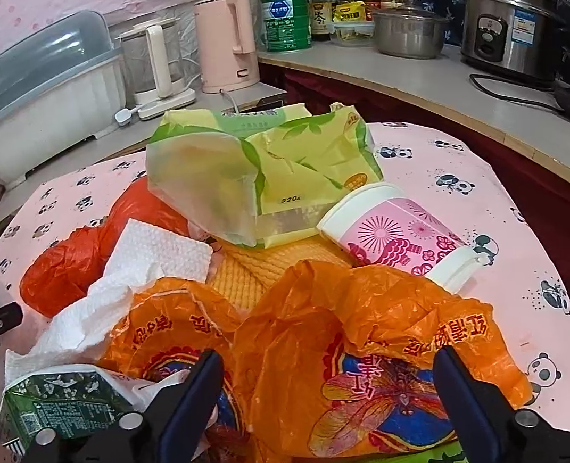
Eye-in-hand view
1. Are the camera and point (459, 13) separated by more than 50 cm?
Yes.
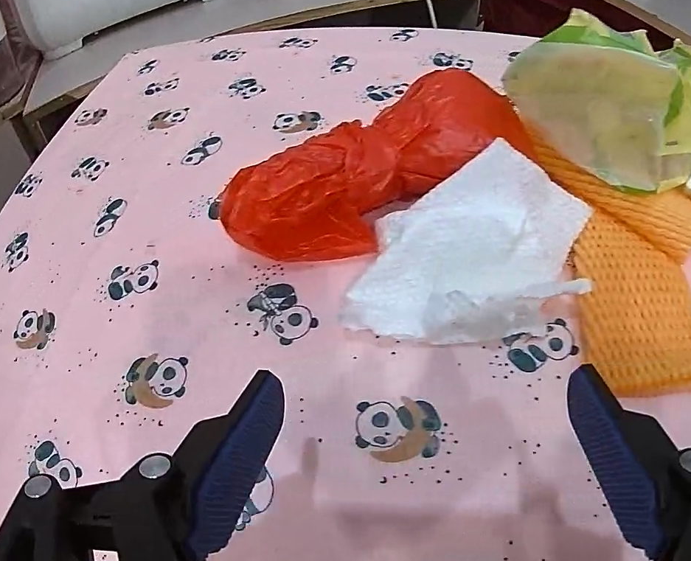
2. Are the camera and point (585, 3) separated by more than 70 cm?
No.
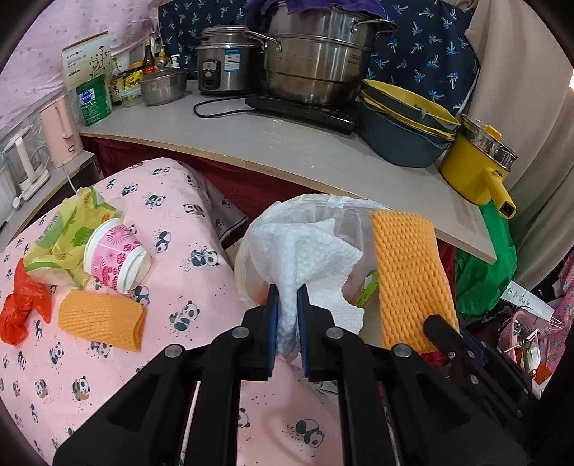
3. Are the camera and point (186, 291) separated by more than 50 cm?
No.
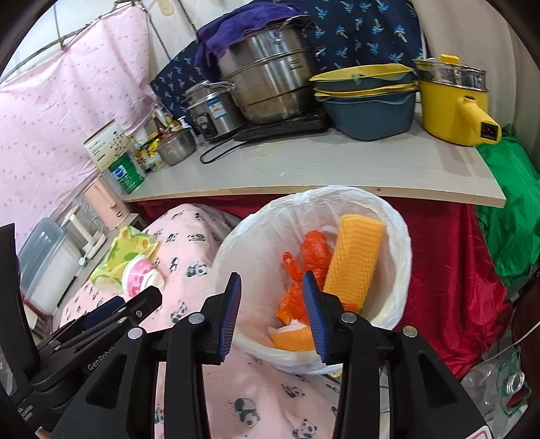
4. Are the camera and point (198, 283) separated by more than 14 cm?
Yes.
